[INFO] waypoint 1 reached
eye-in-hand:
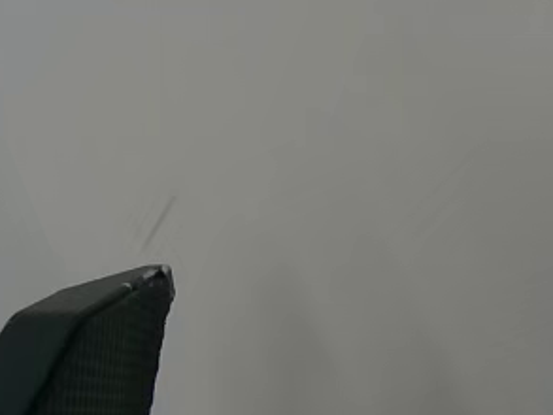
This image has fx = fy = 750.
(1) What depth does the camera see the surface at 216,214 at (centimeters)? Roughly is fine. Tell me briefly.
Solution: Around 17 cm.
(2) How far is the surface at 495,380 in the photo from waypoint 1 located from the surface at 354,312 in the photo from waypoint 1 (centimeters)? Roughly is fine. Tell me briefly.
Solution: It's about 3 cm.
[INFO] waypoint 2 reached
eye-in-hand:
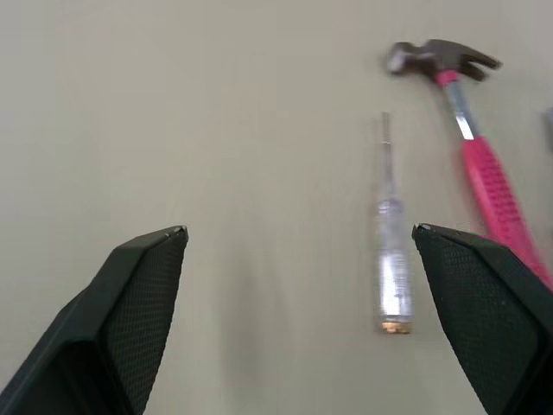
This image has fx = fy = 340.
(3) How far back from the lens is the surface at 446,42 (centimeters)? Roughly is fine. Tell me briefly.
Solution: Somewhere near 23 cm.
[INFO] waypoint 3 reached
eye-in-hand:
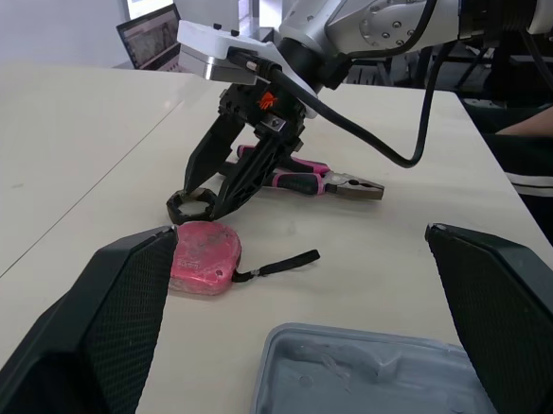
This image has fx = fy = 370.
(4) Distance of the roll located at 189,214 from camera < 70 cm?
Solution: yep
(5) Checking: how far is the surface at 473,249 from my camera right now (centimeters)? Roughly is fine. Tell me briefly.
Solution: Depth: 8 cm.
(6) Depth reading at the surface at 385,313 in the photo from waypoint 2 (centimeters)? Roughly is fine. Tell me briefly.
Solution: Roughly 17 cm from the viewpoint.
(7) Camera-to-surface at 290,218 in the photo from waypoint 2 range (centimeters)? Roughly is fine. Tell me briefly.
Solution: Depth: 19 cm.
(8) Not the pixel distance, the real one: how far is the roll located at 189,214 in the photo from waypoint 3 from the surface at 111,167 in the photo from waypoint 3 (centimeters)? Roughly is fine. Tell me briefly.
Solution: 13 cm
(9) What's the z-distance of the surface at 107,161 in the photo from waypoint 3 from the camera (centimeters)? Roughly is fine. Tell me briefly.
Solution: That's 39 cm.
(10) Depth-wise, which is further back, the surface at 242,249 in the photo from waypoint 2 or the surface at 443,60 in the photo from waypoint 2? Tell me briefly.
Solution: It's the surface at 443,60 in the photo from waypoint 2.
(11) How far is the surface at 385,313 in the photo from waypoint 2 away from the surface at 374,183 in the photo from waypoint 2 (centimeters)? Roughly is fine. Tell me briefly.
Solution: Just about 8 cm.
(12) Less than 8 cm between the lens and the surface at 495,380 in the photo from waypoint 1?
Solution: nope
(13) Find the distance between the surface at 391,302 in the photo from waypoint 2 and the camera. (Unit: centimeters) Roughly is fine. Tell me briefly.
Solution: It's roughly 17 cm from the lens.
